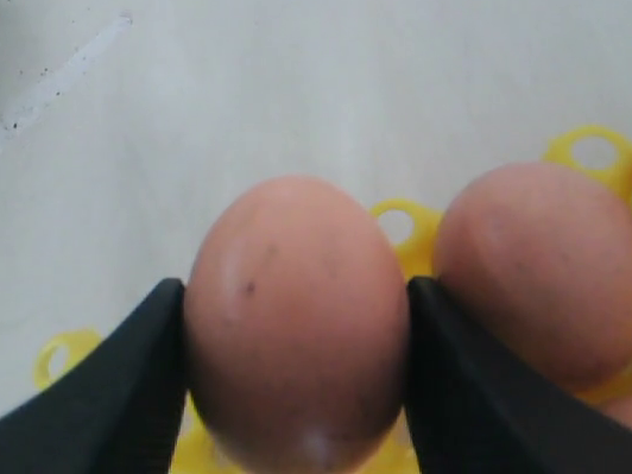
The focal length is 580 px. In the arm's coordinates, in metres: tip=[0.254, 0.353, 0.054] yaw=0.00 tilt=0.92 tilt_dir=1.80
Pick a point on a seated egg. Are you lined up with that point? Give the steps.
Seated egg: at (549, 273)
Spot straight below the gripper: (295, 319)
Error right in the picture ≈ 0.049 m
Error up in the picture ≈ 0.004 m
Picture right, in the arm's axes = (cos(yaw), sin(yaw)) = (cos(0.00), sin(0.00)) = (1.000, 0.000)
Picture up, in the arm's axes = (-sin(yaw), cos(yaw)) = (0.000, 1.000)
Move = error right × picture right + error up × picture up = 0.049 × (1.000, 0.000) + 0.004 × (0.000, 1.000) = (0.049, 0.004) m
Target = tip + move = (0.254, 0.353) + (0.049, 0.004) = (0.303, 0.357) m
Length of the move = √(0.049² + 0.004²) = 0.049 m
Lined up (within 0.02 m)? 0.049 ≥ 0.02, so no
